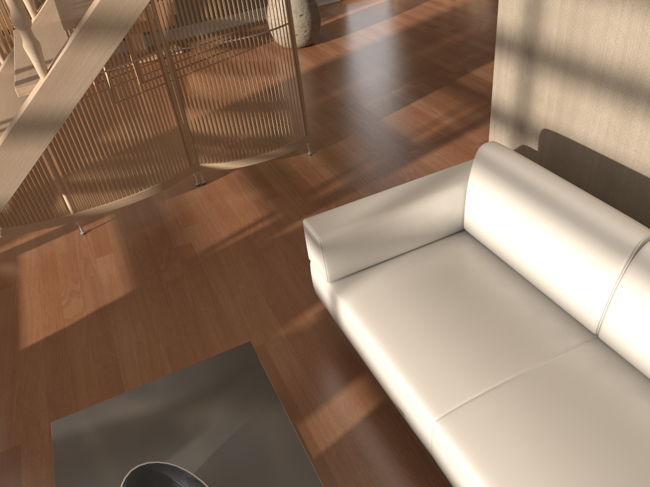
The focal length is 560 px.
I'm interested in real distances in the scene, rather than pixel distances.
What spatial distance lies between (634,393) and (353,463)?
915 millimetres

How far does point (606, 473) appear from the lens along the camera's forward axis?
140cm

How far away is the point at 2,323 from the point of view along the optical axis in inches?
108

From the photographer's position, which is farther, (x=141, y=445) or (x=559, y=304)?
(x=559, y=304)

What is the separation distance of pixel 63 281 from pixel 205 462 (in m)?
1.70

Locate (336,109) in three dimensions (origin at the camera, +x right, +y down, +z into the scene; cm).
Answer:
(9, -102, 429)

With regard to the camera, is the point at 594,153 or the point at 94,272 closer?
the point at 594,153

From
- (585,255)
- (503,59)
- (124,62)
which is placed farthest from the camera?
(124,62)

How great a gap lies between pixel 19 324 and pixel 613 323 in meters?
2.56

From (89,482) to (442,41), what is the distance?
4.76 meters

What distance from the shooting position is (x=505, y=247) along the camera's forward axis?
6.69 ft

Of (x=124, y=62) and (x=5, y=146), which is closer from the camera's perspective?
(x=5, y=146)

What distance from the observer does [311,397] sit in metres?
2.18

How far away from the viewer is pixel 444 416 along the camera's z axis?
1606mm

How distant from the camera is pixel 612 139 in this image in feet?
6.80

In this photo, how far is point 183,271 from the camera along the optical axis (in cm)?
290

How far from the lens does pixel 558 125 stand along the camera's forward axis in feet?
7.54

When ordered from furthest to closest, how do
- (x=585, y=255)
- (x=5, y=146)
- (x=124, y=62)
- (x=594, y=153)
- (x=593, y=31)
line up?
(x=124, y=62), (x=594, y=153), (x=593, y=31), (x=5, y=146), (x=585, y=255)

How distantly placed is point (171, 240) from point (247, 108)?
175cm

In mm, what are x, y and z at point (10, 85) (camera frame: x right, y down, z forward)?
(-1349, -679, 2414)

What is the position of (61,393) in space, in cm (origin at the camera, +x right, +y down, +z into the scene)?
(-110, 62, 234)

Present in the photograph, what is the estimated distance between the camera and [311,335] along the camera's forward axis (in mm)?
2442

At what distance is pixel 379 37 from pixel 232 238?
3339 mm
